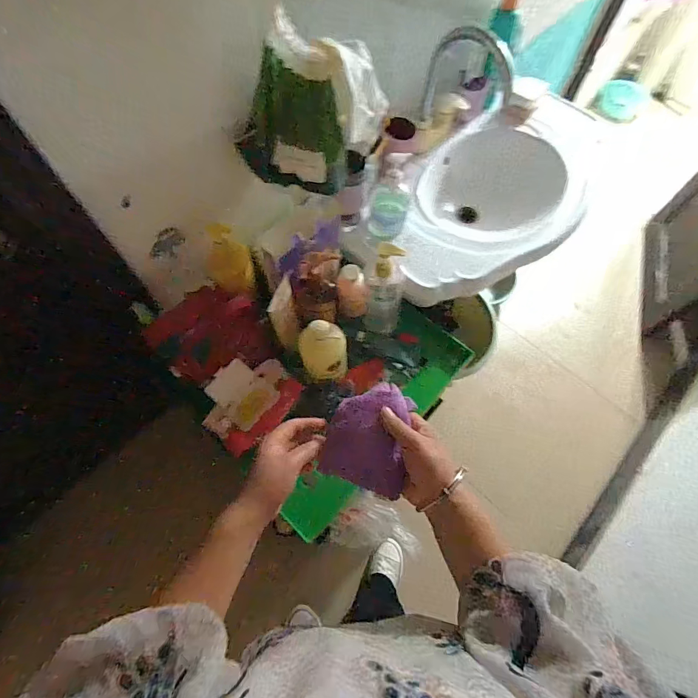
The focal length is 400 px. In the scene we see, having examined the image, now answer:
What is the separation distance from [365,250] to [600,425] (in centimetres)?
109.9

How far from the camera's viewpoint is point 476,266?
33.14 inches

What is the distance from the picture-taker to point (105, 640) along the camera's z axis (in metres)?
0.327

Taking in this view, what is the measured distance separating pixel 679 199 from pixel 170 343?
1.946 metres

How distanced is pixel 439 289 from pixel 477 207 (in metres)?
0.433

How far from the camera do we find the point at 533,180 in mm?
1070

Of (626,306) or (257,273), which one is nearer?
(257,273)

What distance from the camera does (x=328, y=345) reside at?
73.4 cm

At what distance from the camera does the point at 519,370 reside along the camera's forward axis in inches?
64.35

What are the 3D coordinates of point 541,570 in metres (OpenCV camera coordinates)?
(0.178, 0.206, 0.374)

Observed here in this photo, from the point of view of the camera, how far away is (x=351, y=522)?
0.934m

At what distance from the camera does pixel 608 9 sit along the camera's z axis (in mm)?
1443

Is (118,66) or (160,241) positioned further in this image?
(160,241)

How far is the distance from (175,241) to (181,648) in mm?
602

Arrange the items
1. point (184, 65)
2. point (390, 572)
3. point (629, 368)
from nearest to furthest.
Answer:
point (184, 65), point (390, 572), point (629, 368)

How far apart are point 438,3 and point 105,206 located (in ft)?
3.052

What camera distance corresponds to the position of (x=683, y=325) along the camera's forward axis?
1498mm

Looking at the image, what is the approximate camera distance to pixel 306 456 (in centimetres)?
46.9

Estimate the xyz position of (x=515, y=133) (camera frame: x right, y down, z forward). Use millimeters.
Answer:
(424, -552, 1028)

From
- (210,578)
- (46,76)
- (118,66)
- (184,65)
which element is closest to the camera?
(210,578)

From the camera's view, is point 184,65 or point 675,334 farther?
point 675,334

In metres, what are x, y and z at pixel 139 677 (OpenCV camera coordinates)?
(-0.166, 0.261, 0.320)

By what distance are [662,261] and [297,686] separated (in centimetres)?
195.7
